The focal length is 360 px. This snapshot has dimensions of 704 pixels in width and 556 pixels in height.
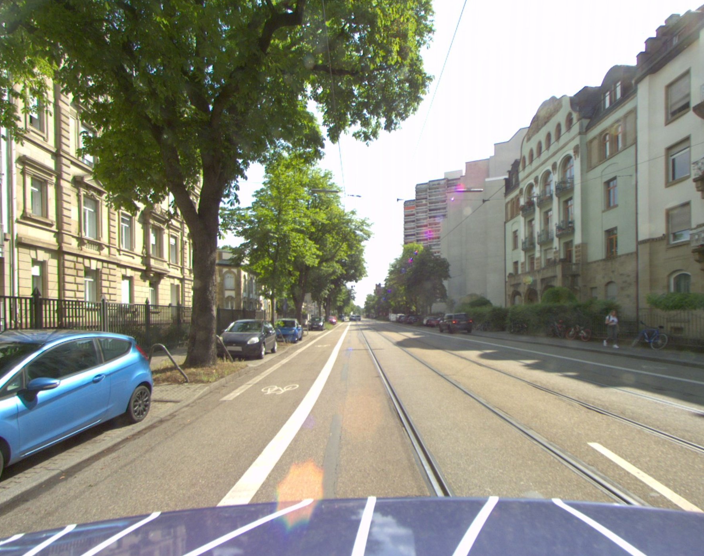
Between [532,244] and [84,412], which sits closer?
[84,412]

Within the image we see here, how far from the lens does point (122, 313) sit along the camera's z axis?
13.5m

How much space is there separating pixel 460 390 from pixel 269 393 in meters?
4.23

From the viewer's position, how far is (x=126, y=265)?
916 inches

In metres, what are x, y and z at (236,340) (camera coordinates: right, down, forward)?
(-4.10, 2.29, 13.04)

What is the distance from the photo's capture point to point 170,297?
2862 cm

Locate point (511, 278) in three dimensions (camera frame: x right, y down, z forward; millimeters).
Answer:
(16262, 99, 35646)

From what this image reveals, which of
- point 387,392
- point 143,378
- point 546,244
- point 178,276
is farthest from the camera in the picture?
point 546,244

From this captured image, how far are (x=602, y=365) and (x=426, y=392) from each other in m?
7.23

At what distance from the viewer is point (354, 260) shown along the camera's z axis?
2080 inches

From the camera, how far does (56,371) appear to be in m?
4.75

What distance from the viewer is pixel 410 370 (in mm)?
10294

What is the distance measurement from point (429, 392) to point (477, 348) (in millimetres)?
10019

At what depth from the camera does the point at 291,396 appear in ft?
24.8

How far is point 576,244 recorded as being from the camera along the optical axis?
27.6 meters

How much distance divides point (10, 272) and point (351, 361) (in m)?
14.8

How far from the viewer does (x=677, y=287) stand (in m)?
19.5

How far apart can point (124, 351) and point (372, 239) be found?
21.3 meters

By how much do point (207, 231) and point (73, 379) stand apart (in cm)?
559

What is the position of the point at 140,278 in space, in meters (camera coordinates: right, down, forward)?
(-13.87, 0.15, 24.93)

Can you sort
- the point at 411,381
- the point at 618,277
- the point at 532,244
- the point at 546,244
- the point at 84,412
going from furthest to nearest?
the point at 532,244 → the point at 546,244 → the point at 618,277 → the point at 411,381 → the point at 84,412

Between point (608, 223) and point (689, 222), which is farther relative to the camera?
point (608, 223)

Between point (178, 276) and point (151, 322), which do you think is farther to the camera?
point (178, 276)
